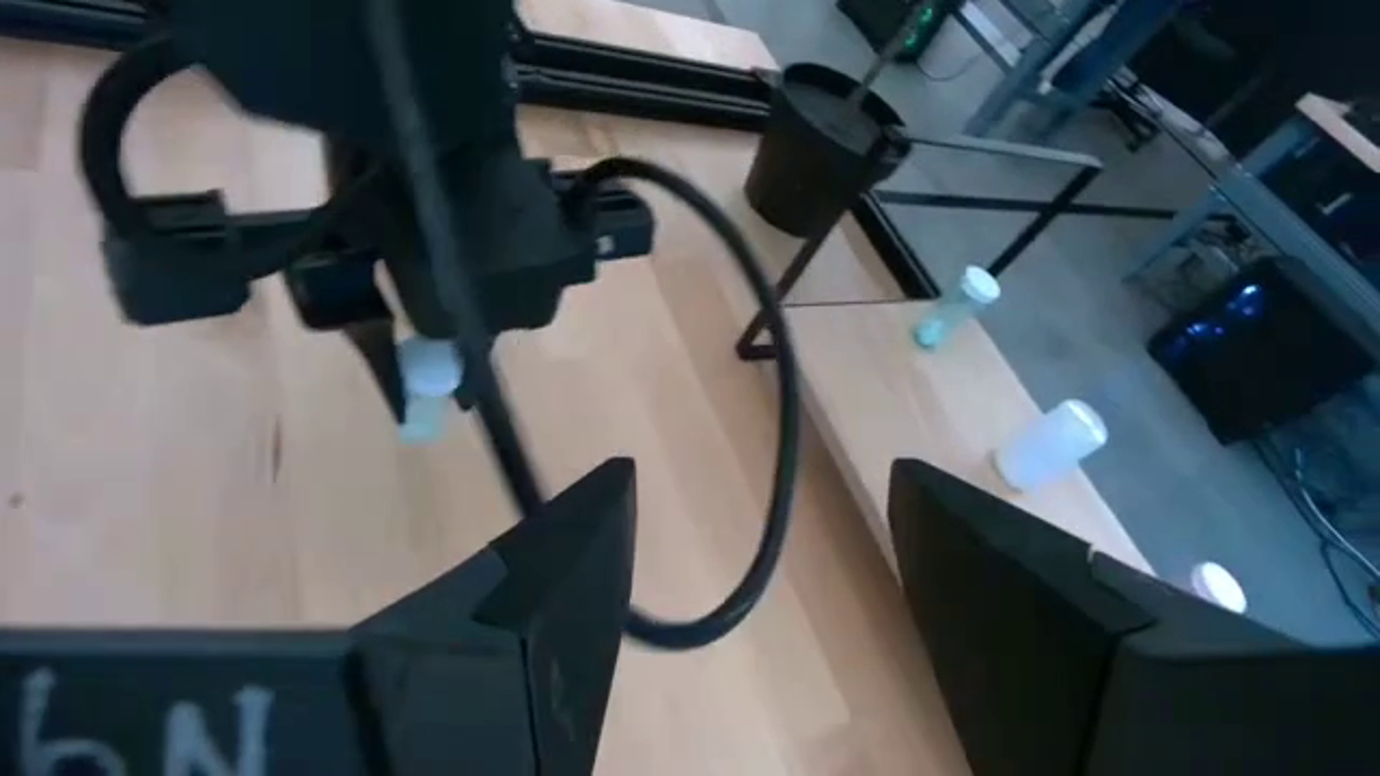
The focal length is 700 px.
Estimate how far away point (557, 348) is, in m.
0.422
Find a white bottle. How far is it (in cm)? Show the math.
Pixel: (975, 292)
Edge pixels: (920, 344), (990, 274)
Size in pixels = sqrt((990 - 920)**2 + (344 - 274)**2) = 99 px
Real size ~ 6.7 cm
Distance from the camera = focal length * real size / size in pixels = 700 * 6.7 / 99 = 47.4 cm
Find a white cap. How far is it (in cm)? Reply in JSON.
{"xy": [1219, 583], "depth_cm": 36.7}
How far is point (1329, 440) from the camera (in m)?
2.478
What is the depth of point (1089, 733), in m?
0.062
